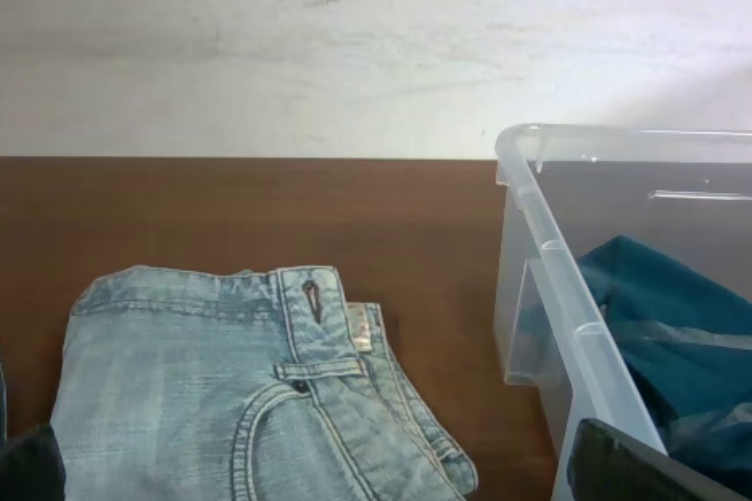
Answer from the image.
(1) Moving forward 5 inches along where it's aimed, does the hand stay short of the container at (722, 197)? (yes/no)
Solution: yes
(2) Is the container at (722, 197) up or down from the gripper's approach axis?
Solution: down
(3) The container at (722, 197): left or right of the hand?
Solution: right
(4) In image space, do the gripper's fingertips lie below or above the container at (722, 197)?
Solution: below
